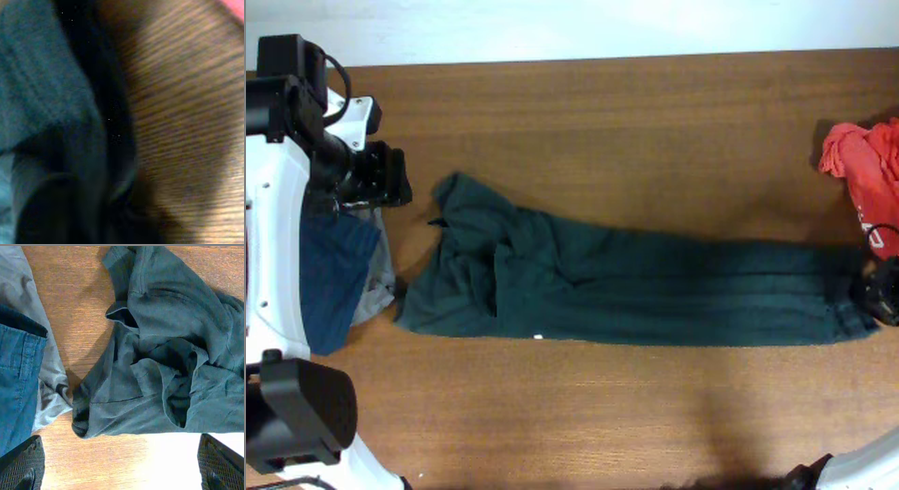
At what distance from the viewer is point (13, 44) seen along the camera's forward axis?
8.7 centimetres

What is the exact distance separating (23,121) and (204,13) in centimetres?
7.9

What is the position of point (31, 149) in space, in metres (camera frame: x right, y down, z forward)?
(-0.042, 0.013, 0.106)

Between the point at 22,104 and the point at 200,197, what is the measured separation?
79mm

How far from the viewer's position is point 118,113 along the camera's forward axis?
86 millimetres

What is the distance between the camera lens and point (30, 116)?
0.098 m

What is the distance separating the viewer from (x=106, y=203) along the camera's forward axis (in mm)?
79

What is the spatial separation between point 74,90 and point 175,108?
0.035 meters

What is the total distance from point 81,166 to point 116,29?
0.167 feet

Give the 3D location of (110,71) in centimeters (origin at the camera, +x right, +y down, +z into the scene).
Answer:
(-0.4, -1.7, 8.4)

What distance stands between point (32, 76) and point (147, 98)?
0.044 metres

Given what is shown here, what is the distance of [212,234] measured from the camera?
96mm

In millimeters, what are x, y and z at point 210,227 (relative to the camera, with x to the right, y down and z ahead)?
(33, 40, 96)

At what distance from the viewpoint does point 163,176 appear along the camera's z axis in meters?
0.096

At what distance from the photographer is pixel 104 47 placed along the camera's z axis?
0.083 m

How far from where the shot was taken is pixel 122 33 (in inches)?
3.28

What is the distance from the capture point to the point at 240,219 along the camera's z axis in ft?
0.294

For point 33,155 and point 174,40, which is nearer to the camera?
point 174,40

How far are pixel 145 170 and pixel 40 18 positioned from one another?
6.9 centimetres

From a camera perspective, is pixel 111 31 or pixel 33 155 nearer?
pixel 111 31
